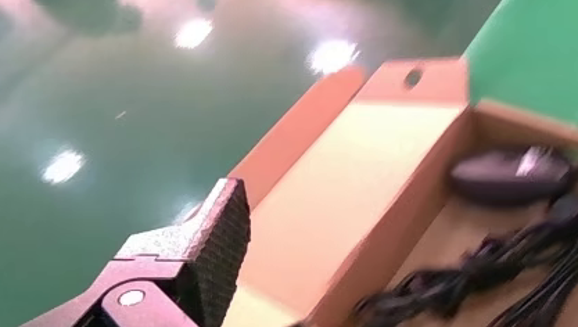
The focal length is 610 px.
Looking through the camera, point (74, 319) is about 0.11 meters away.
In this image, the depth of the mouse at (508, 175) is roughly 0.47 meters.
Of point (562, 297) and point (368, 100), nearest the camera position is point (562, 297).
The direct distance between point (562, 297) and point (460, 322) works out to 0.08 meters.
